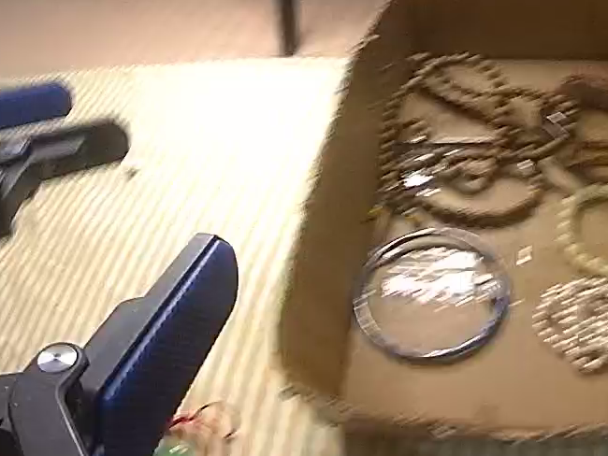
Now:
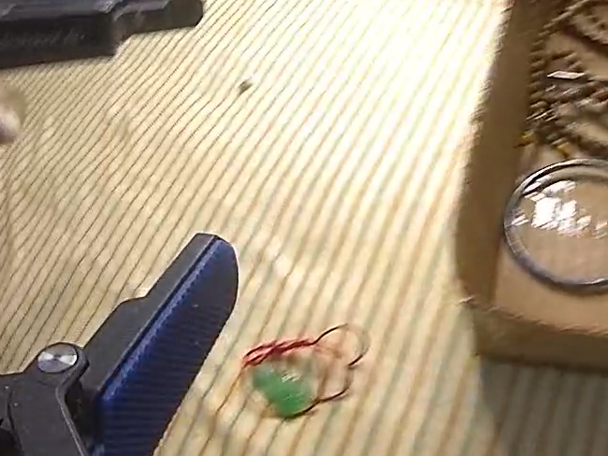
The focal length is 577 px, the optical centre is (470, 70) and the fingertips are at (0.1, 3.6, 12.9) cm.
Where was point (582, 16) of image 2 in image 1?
[434, 78]
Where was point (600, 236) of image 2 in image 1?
[449, 306]
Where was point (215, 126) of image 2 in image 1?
[107, 214]
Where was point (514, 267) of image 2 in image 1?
[364, 343]
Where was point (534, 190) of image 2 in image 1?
[385, 263]
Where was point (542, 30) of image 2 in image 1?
[392, 98]
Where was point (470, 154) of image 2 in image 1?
[295, 245]
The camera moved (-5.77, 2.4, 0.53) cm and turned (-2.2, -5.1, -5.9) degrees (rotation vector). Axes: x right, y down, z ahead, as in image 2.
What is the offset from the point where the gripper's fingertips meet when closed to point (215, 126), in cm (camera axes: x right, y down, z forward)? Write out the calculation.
Same point in image 1: (107, 214)
Lens distortion: too large to triangulate
Depth ≈ 32.8 cm
Right of the camera ≈ -15.6 cm
Down from the camera ≈ 3.4 cm
Offset = (right, down, depth) − fingertips = (-15.6, 3.4, 32.8) − (0.1, 3.6, 12.9) = (-15.7, -0.2, 19.9) cm
Between the fingers? no
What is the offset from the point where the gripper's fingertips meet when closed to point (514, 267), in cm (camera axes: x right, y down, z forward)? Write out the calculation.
Same point in image 1: (364, 343)
Lens distortion: too large to triangulate
Depth ≈ 24.5 cm
Right of the camera ≈ 2.0 cm
Down from the camera ≈ 8.8 cm
Offset = (right, down, depth) − fingertips = (2.0, 8.8, 24.5) − (0.1, 3.6, 12.9) = (1.9, 5.2, 11.6) cm
Between the fingers? no
